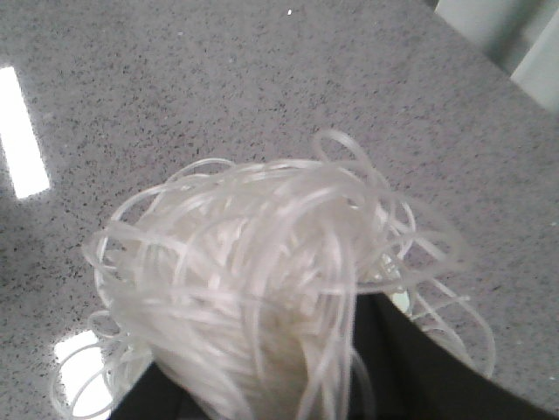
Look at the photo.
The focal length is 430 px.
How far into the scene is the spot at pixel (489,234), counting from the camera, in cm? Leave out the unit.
35.3
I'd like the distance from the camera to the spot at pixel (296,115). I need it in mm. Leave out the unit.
407
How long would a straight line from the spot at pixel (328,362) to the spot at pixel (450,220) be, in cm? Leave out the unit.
30.6
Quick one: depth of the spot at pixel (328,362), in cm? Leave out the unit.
8.2
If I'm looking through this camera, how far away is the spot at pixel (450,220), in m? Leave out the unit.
0.357
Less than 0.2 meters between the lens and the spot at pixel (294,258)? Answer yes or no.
yes
